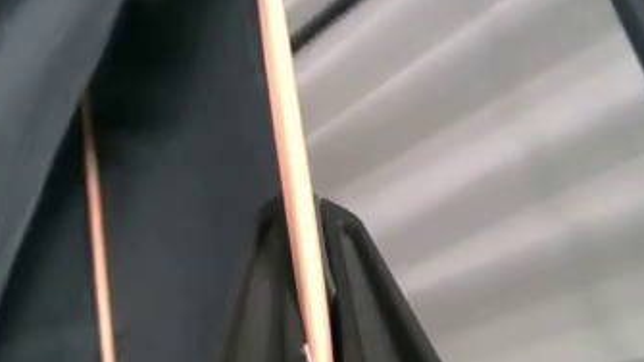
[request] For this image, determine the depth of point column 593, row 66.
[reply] Around 110.8 cm
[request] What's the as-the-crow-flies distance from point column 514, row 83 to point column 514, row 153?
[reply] Around 12.8 cm
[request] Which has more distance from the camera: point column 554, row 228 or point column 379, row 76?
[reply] Point column 379, row 76
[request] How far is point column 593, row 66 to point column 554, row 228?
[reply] Around 27.6 cm
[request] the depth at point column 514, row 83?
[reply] Around 119.9 cm
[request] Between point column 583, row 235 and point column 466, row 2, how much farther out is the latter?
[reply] Around 19.8 cm
